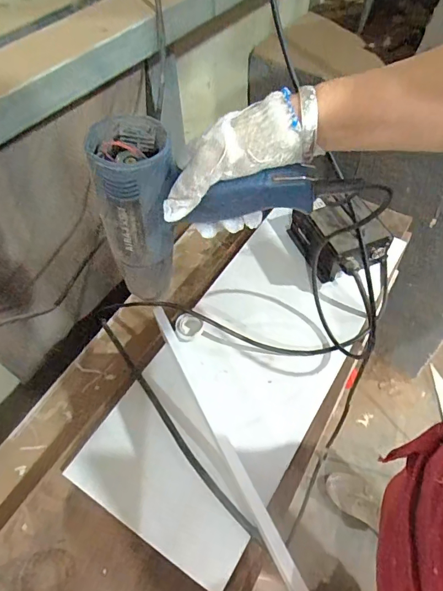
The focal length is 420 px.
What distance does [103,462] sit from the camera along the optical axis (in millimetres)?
520

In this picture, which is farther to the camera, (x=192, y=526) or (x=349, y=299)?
(x=349, y=299)

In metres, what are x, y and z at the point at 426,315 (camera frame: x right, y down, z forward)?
(0.507, 0.048, 1.044)

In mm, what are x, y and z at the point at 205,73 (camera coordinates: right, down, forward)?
(-31, -426, 807)

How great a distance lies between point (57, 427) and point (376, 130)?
558 mm

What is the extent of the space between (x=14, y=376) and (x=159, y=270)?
1.450ft

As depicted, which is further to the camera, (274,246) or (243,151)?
(274,246)

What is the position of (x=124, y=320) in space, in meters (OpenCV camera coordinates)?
(-0.163, 0.041, 0.707)

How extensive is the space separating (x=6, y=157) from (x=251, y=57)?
0.60 meters

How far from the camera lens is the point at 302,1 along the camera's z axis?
94.4 cm

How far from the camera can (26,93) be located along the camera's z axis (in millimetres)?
402

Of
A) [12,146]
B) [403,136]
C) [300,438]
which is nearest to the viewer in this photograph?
[403,136]

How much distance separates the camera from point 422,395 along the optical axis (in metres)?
1.22

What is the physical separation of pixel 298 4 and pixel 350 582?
1337 millimetres

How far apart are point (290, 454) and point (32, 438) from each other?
36.4 centimetres

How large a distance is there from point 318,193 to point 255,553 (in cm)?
40.4

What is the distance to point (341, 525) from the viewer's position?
106.8 cm

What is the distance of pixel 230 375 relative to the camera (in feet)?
1.91

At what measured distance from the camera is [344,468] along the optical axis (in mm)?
1145

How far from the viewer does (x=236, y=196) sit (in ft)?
1.23

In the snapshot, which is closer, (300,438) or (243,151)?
(243,151)

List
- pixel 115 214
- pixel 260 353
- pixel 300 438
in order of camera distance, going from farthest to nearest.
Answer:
pixel 260 353, pixel 300 438, pixel 115 214

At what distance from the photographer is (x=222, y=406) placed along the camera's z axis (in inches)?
21.96
